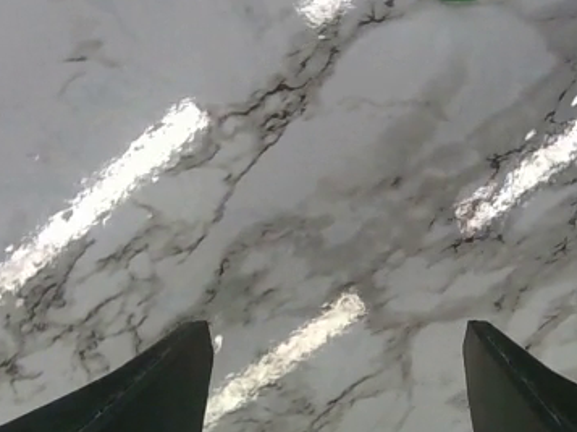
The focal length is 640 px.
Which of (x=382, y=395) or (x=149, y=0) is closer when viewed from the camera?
(x=149, y=0)

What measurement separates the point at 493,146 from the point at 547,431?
158mm

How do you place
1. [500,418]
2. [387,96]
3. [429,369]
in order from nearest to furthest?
[500,418]
[387,96]
[429,369]

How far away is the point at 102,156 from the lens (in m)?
0.240

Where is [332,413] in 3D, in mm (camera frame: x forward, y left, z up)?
(254, -18, -80)

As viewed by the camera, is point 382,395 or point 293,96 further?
point 382,395

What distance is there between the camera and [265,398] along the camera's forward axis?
0.839 feet

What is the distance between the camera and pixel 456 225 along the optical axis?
9.03 inches

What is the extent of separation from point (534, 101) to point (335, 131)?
70 millimetres

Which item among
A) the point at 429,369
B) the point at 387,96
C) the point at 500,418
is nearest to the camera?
the point at 500,418

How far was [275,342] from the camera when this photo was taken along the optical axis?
0.818ft

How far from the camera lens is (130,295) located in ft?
0.827

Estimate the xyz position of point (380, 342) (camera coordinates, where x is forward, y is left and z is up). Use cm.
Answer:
(24.4, -3.6, -4.9)

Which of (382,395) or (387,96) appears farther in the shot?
(382,395)

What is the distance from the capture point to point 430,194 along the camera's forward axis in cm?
22.8

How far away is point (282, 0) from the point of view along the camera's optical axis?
0.721 feet

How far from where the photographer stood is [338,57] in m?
0.221

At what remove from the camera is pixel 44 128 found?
24.1 centimetres

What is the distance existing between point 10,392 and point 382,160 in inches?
7.02

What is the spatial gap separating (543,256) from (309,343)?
96mm

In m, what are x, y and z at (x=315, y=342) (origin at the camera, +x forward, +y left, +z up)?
(0.247, -0.011, -0.049)

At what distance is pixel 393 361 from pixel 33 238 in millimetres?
146
